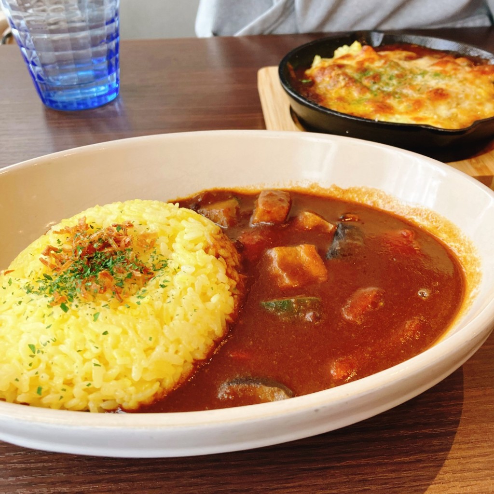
The eggplant piece located at 253,390, length end to end? (Unit: mm) Format: JSON

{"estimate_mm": 30}

In the real world, how long is the brown curry sauce located at 346,313? (Unit: mm) Format: JSON

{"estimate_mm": 155}

In the actual world, the brown curry sauce located at 346,313 is how far from the eggplant piece located at 253,390? (Unit: mm) Format: JSON

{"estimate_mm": 60}

